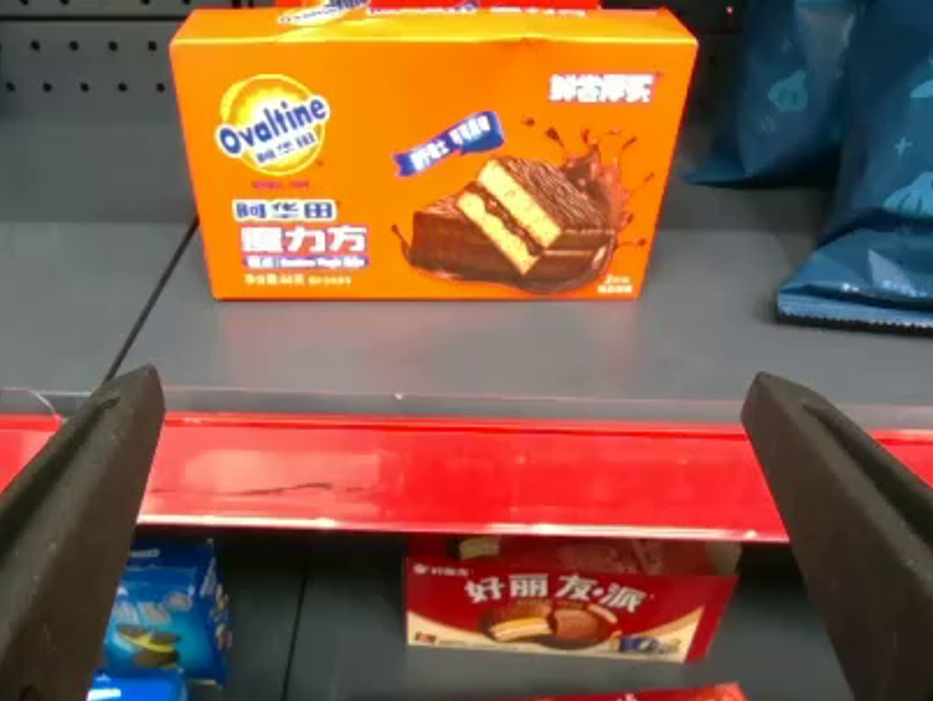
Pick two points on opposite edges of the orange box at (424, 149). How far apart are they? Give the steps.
Real span ≈ 17.9 cm
Opposite edges: (186, 149), (671, 149)
Span in pixels = 671 − 186 = 485 px
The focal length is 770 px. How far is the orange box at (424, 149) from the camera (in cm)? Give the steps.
Depth = focal length × real span / span in pixels = 770 × 17.9 / 485 = 28.4 cm
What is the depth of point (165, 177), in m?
0.416
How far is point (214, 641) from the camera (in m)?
0.586
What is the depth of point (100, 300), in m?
0.319
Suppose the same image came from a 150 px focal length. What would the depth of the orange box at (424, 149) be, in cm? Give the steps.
Depth = focal length × real span / span in pixels = 150 × 17.9 / 485 = 5.5 cm
